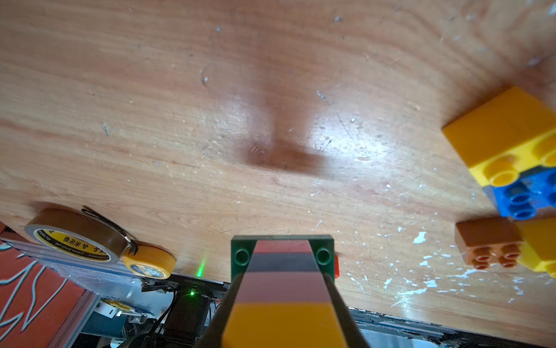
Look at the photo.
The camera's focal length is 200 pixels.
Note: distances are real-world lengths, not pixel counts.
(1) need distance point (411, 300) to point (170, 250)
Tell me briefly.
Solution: Roughly 0.349 m in a straight line.
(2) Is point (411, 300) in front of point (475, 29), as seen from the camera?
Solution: No.
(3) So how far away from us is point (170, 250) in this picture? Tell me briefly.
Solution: Roughly 0.272 m from the viewpoint.
